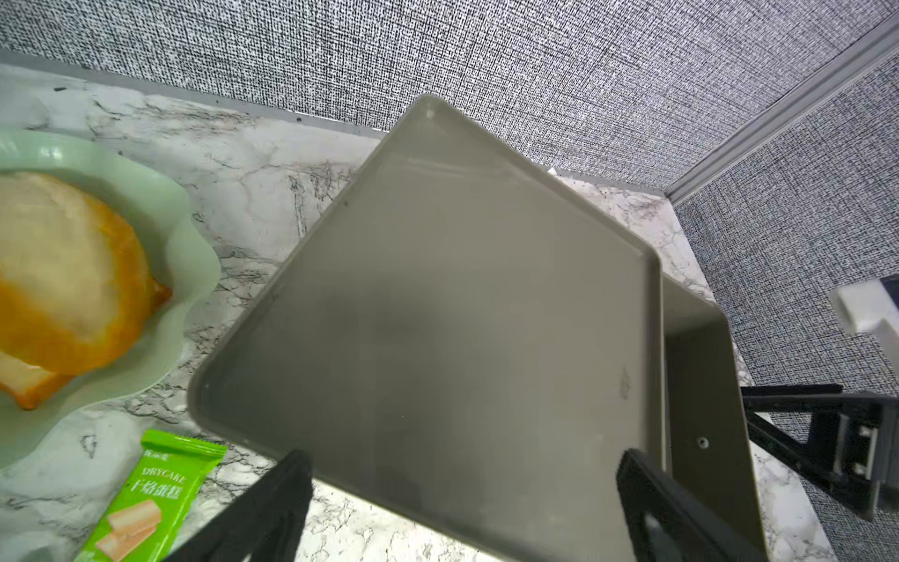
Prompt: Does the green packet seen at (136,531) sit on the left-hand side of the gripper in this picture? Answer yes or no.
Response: yes

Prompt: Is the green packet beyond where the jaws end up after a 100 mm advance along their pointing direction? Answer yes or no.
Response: no

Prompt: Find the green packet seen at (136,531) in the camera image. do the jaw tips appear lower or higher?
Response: higher

